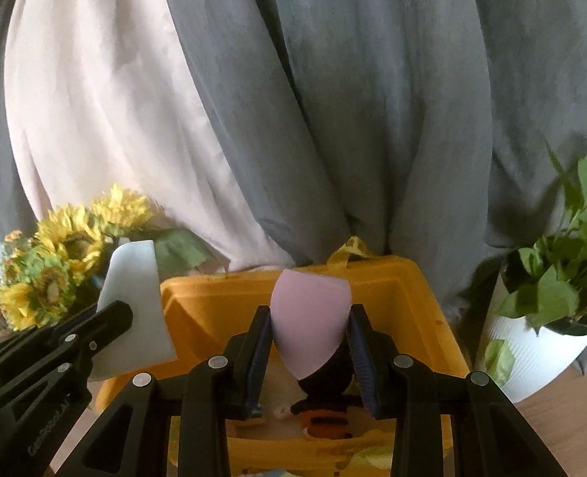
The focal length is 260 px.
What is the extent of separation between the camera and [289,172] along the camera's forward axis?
0.264 m

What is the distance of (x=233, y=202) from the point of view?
36.9 centimetres

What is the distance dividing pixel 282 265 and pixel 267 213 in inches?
3.32

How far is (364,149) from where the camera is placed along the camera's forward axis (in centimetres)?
25.1

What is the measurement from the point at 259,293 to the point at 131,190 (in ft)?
0.747

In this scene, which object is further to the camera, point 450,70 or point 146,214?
point 146,214

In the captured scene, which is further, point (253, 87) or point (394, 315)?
point (394, 315)

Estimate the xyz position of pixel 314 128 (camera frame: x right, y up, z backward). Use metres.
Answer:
(0.019, 0.107, -0.239)

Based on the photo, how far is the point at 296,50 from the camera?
0.648 feet

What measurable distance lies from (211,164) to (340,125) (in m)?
0.191

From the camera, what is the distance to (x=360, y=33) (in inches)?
7.56

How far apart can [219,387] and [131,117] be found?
1.019ft

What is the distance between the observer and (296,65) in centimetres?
20.7

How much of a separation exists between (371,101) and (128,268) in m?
0.253

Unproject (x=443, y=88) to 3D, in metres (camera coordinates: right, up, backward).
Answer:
(0.115, 0.118, -0.156)

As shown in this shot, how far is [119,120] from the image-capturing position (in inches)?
9.76

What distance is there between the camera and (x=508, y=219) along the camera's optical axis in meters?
0.266

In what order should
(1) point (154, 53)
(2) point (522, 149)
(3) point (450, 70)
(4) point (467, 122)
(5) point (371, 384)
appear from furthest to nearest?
(1) point (154, 53), (2) point (522, 149), (4) point (467, 122), (3) point (450, 70), (5) point (371, 384)

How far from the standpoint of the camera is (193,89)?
301 millimetres

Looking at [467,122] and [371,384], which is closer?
[371,384]

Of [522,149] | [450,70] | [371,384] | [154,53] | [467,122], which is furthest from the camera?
[154,53]

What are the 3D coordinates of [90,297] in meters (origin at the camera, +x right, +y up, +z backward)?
(-0.229, -0.064, -0.223)

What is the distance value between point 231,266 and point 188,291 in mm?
99
